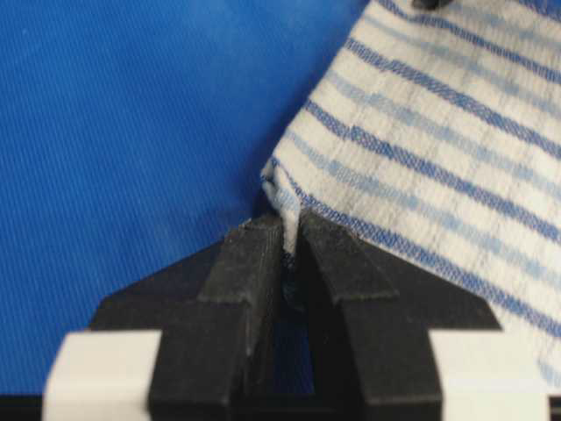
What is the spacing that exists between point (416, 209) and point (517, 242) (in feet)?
0.098

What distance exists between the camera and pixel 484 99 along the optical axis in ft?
0.568

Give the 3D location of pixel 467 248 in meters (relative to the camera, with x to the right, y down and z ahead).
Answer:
(0.056, 0.012, 0.157)

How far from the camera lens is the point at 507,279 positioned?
0.155m

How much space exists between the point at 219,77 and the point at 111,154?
0.039 meters

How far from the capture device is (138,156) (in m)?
0.154

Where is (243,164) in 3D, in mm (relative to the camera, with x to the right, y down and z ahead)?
(-8, -12, 154)

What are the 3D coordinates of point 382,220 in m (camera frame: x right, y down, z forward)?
(0.032, 0.004, 0.159)

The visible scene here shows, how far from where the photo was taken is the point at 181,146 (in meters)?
0.155

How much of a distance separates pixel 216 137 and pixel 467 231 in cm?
7.6

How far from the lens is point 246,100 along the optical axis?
0.163 metres

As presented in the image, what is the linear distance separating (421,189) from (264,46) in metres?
0.064

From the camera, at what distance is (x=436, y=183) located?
0.533 ft

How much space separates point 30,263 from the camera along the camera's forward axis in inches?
5.56

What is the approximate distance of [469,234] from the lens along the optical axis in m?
0.158

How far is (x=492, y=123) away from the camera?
0.558 feet

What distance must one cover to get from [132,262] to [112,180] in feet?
0.076
